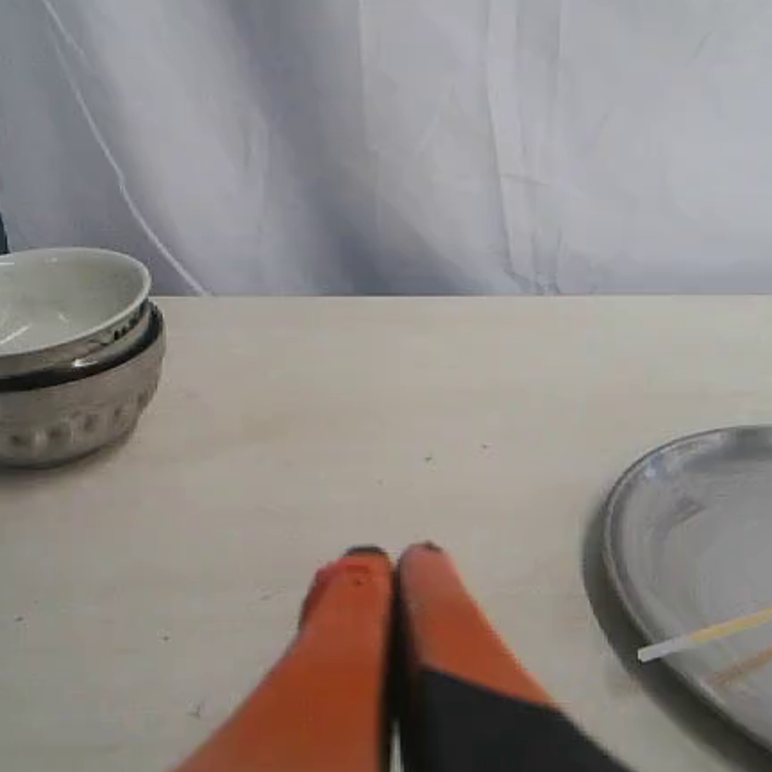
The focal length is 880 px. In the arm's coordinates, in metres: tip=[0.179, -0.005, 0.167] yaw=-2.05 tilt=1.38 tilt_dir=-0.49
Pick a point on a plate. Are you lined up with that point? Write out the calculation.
Plate: at (708, 524)
Where the gripper would land, going straight down: below the image
Offset right in the image ≈ 0.179 m
Offset up in the image ≈ 0.260 m
Image right, in the arm's axes = (cos(yaw), sin(yaw)) = (cos(-2.05), sin(-2.05)) = (-0.461, -0.887)
Image up, in the arm's axes = (-sin(yaw), cos(yaw)) = (0.887, -0.461)
Move = offset right · image right + offset up · image up = 0.179 · (-0.461, -0.887) + 0.260 · (0.887, -0.461) = (0.148, -0.279) m
New position = tip + move = (0.179, -0.005) + (0.148, -0.279) = (0.327, -0.284) m
Distance to move = √(0.148² + (-0.279)²) = 0.316 m
Lined up (within 0.02 m)? 0.316 ≥ 0.02, so no
